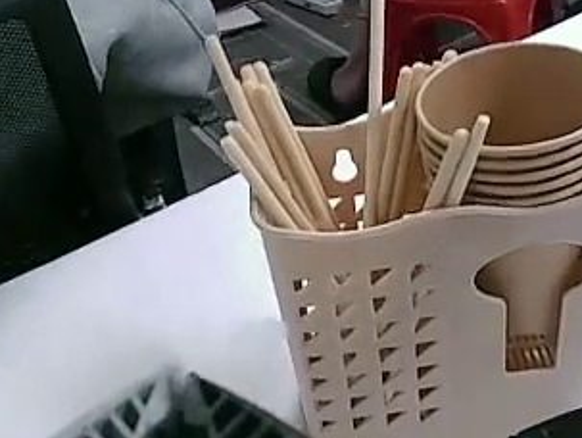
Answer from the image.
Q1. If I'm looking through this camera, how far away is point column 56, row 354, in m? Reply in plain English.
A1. The distance between the lens and point column 56, row 354 is 0.516 metres.

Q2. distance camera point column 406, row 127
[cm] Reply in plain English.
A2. Looking through the camera, point column 406, row 127 is about 36.4 centimetres away.

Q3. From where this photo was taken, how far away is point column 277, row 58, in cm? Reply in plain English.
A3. Seen from the camera, point column 277, row 58 lies at a depth of 209.2 centimetres.

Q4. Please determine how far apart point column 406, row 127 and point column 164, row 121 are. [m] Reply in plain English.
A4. The real-world distance between point column 406, row 127 and point column 164, row 121 is approximately 0.584 metres.

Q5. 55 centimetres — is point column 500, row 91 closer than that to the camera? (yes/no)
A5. yes

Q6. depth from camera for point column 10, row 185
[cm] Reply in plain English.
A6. Point column 10, row 185 appears at a camera distance of 69.4 centimetres.

